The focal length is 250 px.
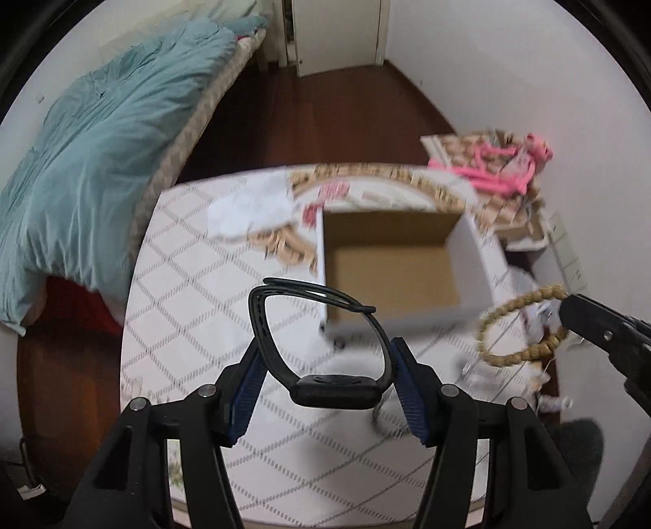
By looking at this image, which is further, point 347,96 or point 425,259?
point 347,96

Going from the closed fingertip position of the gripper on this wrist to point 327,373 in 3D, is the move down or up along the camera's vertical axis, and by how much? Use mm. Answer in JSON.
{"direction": "down", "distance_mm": 70}

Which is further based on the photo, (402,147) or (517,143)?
(402,147)

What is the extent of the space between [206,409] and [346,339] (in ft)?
0.706

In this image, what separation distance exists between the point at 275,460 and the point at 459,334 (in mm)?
260

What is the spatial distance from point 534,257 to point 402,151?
76.5 centimetres

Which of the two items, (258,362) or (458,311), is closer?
(258,362)

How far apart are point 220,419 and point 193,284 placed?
27.2 centimetres

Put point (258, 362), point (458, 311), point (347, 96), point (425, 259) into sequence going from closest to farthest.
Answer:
point (258, 362) < point (458, 311) < point (425, 259) < point (347, 96)

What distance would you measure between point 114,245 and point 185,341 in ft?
0.621

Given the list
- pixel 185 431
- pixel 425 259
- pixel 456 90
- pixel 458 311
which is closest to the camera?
pixel 185 431

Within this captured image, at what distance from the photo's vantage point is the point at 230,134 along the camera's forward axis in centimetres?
111.9

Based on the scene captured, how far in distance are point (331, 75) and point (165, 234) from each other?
190.6cm

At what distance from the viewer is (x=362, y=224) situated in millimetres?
282

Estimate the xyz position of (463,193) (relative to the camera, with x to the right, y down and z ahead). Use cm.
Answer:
(23.2, -14.1, 36.6)

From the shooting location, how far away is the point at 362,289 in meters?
0.295

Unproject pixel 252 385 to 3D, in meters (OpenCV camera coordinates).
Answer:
(-0.031, 0.045, 0.093)

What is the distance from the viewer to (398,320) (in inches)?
8.42

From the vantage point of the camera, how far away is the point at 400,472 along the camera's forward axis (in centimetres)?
20.6

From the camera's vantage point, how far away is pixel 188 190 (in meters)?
0.368

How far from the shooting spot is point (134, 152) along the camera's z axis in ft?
1.001

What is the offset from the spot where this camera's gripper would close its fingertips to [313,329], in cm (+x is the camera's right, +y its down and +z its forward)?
(-1.5, 2.5, 14.6)

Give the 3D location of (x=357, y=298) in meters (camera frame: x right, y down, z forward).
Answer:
(0.036, 0.026, 0.290)

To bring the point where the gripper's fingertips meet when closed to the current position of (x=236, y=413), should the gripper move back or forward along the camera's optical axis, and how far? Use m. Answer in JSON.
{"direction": "back", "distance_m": 0.058}

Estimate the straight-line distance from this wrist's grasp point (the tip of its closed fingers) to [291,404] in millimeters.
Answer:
156

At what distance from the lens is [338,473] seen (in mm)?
208

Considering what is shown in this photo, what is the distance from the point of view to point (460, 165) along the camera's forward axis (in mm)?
710
